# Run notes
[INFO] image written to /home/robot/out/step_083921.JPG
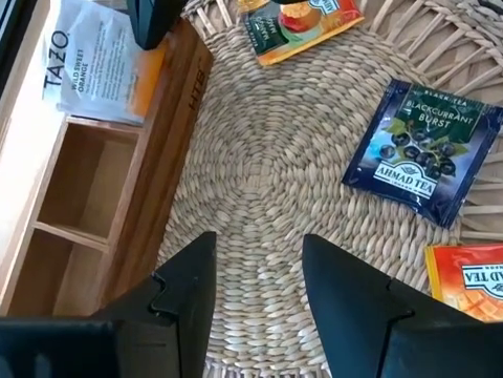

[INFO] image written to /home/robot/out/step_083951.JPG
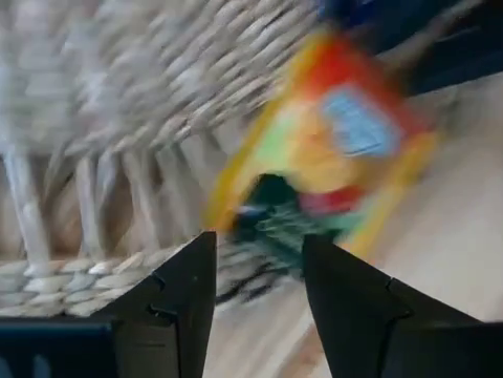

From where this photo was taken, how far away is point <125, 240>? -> ~10.7 centimeters
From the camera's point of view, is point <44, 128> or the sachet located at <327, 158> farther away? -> The sachet located at <327, 158>
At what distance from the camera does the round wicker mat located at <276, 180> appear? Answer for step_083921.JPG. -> ~22.8 centimeters
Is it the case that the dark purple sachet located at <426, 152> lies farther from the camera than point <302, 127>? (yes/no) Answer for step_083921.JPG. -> No
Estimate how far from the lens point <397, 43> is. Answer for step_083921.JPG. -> ~22.6 centimeters
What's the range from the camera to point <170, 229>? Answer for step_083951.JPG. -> ~11.2 centimeters
